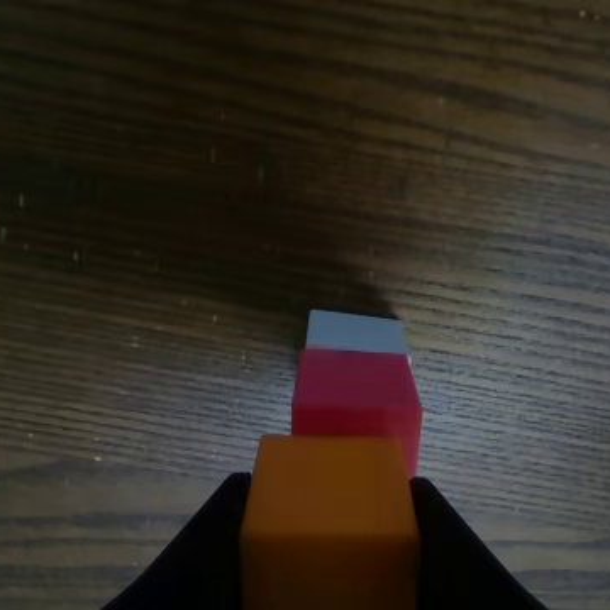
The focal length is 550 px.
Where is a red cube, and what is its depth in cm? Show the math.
Pixel: (360, 407)
Endpoints: (294, 404), (421, 416)
Span in the image = sqrt((421 - 294)^2 + (416 - 404)^2) = 128 px
True span: about 2.5 cm
Depth = focal length * true span / span in the image = 550 * 2.5 / 128 = 10.7 cm
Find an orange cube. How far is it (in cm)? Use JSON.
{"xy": [326, 507], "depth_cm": 8.1}
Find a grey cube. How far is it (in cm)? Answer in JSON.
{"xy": [360, 332], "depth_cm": 14.4}
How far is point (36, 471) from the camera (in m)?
0.17
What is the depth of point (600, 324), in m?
0.16
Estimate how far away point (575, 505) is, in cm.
17.4
